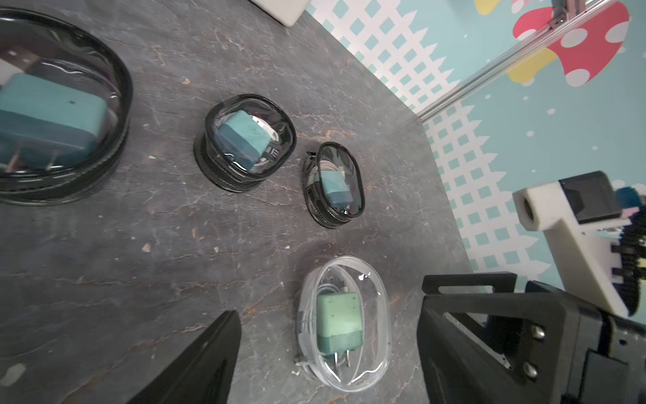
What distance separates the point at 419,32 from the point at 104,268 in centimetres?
75.2

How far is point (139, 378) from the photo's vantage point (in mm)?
136

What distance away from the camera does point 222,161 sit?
0.610 ft

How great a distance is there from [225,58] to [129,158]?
169mm

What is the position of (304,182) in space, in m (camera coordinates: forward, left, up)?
(0.284, 0.026, 0.015)

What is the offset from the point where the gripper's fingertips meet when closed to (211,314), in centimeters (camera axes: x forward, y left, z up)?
(7.7, 8.7, -3.4)

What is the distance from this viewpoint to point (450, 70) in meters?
0.720

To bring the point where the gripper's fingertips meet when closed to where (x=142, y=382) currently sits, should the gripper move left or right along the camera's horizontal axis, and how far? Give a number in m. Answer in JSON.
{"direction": "left", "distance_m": 0.110}

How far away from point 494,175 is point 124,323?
82.8 centimetres

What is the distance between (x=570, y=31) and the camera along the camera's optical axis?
0.606 meters

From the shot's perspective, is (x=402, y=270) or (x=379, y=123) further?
(x=379, y=123)

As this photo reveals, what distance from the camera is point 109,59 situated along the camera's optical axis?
6.01 inches

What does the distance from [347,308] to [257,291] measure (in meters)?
0.088

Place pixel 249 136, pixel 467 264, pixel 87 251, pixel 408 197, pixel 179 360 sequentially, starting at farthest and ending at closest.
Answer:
pixel 467 264, pixel 408 197, pixel 249 136, pixel 87 251, pixel 179 360

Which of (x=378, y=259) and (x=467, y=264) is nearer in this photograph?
(x=378, y=259)

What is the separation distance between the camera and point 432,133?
84.0 centimetres

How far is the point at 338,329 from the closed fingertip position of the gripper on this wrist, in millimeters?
132

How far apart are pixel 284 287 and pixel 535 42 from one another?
0.909 m

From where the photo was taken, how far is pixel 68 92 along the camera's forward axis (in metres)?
0.136

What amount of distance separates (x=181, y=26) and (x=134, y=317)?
0.271 metres

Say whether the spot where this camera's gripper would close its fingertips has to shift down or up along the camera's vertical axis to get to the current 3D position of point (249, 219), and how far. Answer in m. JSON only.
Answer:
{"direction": "up", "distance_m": 0.029}

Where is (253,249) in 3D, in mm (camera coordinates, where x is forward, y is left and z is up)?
(213, 68, -48)

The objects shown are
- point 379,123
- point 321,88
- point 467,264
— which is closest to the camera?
point 321,88

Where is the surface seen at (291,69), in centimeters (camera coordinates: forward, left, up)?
(36.6, 5.5, 19.3)

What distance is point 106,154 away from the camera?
13.8 centimetres

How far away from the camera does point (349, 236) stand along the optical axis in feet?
1.037

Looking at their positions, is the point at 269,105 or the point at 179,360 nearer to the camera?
the point at 179,360
